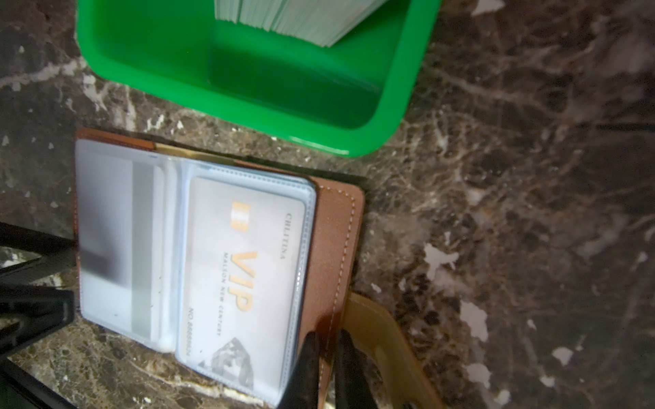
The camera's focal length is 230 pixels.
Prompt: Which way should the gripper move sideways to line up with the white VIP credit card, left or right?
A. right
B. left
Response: B

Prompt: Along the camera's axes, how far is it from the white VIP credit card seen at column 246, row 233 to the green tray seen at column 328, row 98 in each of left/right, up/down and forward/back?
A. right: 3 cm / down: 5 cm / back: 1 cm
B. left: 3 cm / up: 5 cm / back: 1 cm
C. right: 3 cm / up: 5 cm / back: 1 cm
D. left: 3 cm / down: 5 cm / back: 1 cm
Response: C

